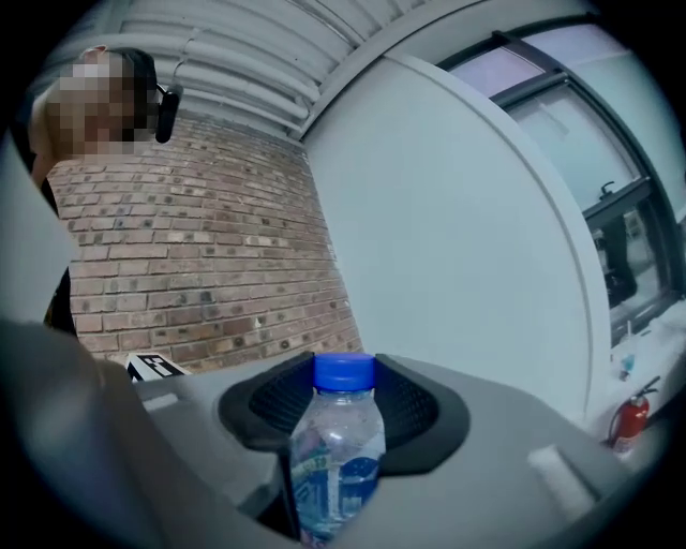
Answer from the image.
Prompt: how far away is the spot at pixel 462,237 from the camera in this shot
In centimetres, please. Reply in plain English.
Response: Depth: 54.6 cm.

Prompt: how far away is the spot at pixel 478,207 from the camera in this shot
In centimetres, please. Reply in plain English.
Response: Depth: 49.1 cm.

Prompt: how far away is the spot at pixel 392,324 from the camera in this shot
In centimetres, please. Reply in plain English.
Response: Depth: 77.1 cm.

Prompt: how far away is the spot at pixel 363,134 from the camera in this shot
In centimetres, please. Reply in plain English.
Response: Depth: 83.2 cm.

